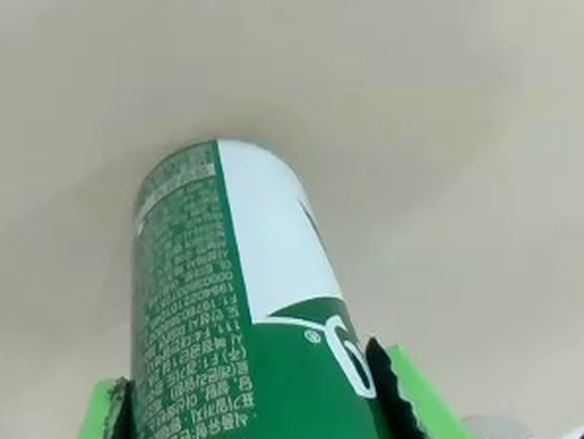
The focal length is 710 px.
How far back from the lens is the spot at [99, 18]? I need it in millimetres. The depth is 190 mm.
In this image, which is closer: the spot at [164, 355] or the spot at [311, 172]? The spot at [164, 355], I think.
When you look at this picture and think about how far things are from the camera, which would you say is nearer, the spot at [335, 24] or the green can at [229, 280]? Going with the green can at [229, 280].
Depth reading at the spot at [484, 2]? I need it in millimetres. The depth is 210 mm.
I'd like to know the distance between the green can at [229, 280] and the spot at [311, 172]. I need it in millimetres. The distance is about 98 mm.
